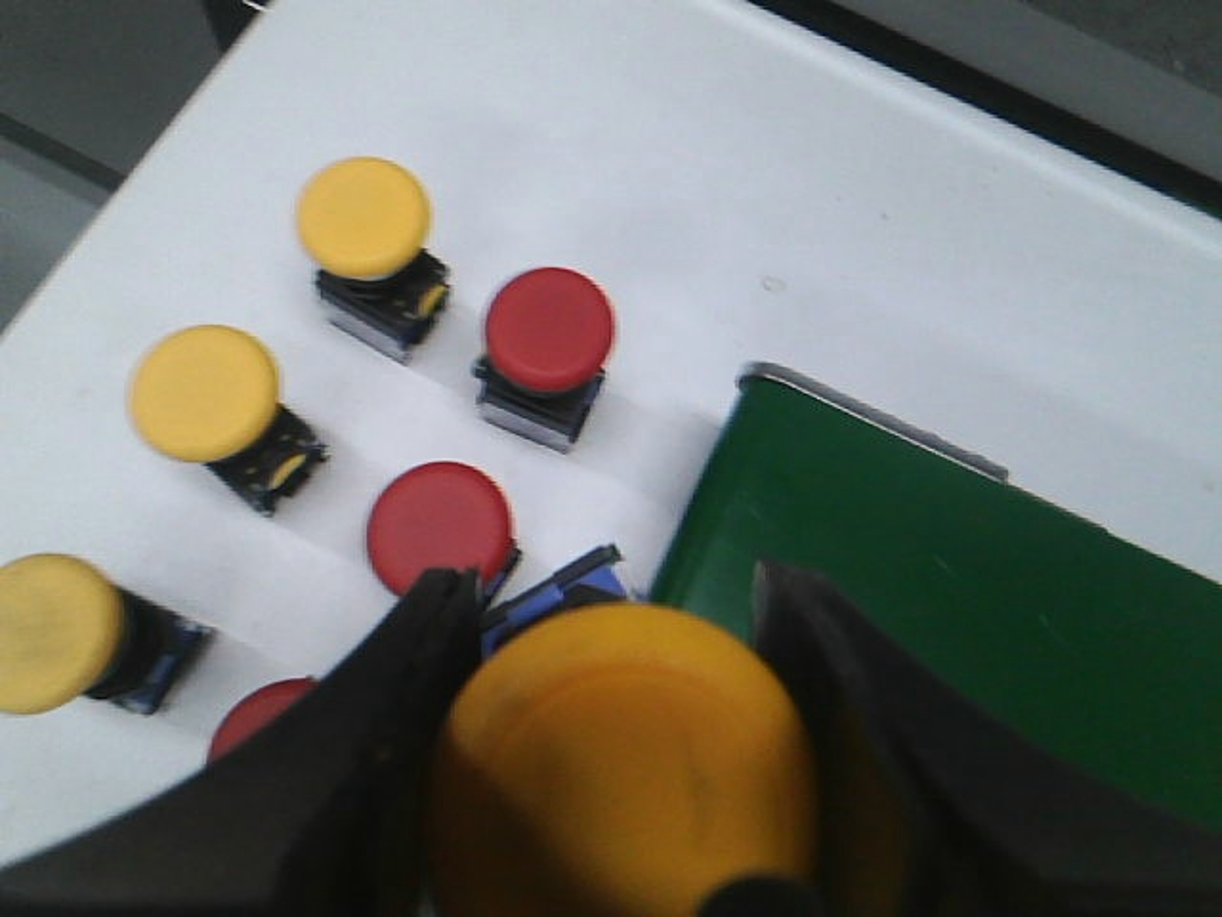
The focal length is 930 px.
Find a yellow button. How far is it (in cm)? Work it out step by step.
Location: (205, 386)
Edges: (130, 393), (277, 393)
Apparent size = 277 - 130 = 147 px
Real size: about 3.7 cm
Depth = focal length * real size / apparent size = 930 * 3.7 / 147 = 23.4 cm
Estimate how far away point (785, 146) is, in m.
0.381
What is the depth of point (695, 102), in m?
0.384
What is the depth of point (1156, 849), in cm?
6.3
